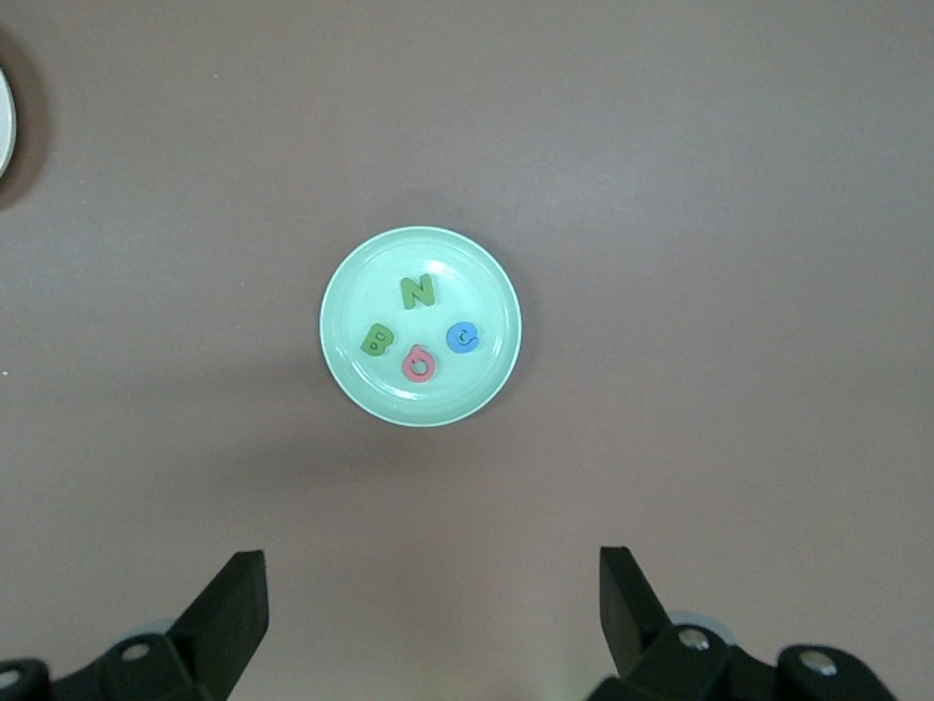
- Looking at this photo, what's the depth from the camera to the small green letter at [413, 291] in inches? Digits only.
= 22.4
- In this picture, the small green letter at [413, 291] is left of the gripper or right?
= left
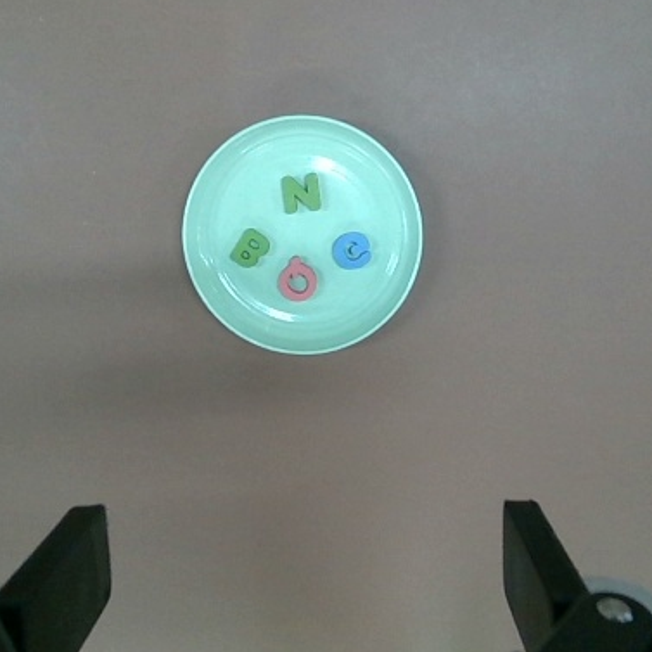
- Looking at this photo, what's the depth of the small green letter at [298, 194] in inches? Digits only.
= 22.3
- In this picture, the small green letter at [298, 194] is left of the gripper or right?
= left
